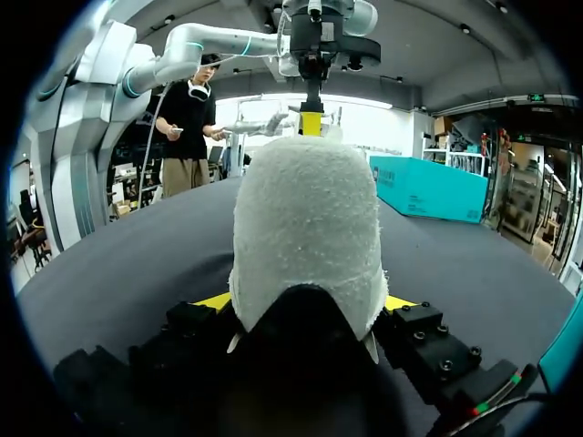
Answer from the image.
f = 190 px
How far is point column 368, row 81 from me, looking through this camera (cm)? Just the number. 367.3
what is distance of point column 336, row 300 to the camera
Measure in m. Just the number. 0.067
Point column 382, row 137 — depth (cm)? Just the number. 408.3
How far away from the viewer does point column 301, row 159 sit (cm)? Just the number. 6.6
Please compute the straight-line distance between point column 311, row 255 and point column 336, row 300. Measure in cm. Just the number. 2.0
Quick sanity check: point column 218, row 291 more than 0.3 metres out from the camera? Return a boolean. false
